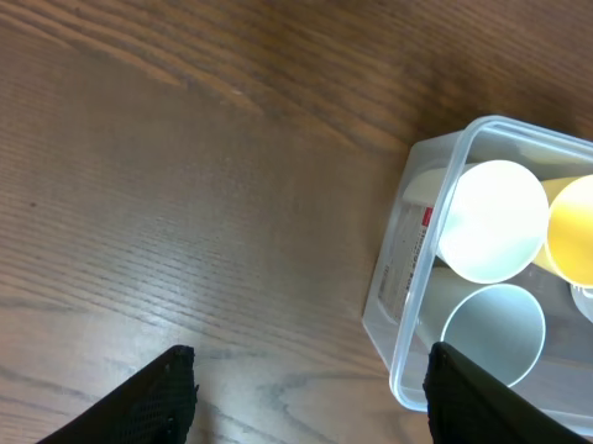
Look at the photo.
viewer distance to the spot at (391, 302) - 27.8 centimetres.
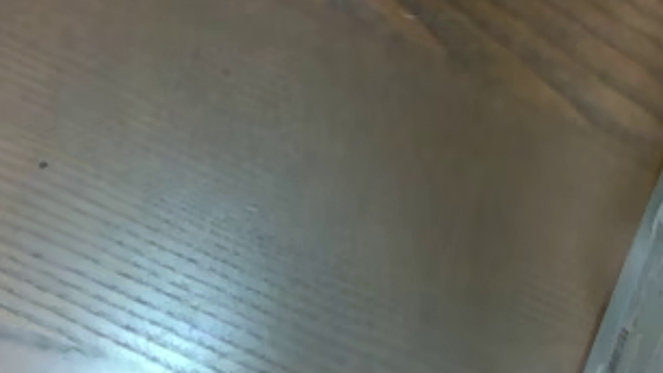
viewer distance to the spot at (319, 183) - 32.1 centimetres.
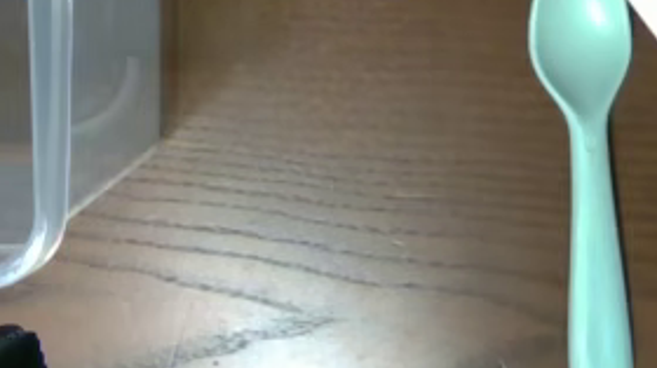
viewer distance to the spot at (132, 289) - 29.4 centimetres.
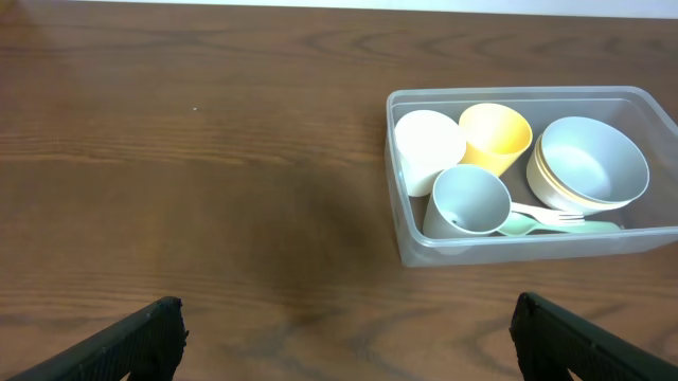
viewer distance to the spot at (348, 206) - 41.9 centimetres.
